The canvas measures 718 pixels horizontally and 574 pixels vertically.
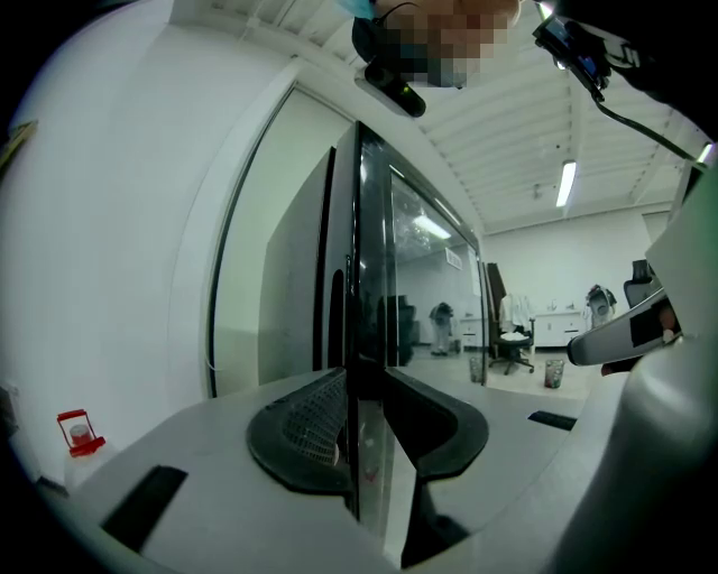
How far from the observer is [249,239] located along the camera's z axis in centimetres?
71.3

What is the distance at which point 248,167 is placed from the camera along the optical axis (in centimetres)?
69.6

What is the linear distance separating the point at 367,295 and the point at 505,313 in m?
3.67

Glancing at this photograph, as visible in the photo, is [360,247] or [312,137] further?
[312,137]

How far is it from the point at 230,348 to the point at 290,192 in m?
0.88

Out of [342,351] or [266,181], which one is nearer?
[342,351]

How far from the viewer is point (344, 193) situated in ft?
0.39

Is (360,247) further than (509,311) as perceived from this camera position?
No

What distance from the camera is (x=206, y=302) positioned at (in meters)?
0.53

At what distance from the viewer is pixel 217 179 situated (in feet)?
1.72

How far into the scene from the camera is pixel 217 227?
1.801 feet

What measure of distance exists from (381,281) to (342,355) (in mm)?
54

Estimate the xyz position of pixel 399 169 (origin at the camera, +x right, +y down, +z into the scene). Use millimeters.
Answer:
(38, -116, 147)

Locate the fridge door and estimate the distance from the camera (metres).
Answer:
(358, 269), 0.106 metres

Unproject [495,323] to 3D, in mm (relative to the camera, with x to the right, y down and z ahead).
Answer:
(2555, 711, 2702)

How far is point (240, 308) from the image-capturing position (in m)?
0.65

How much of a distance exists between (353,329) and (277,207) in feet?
3.16

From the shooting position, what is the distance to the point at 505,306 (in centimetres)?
259.3
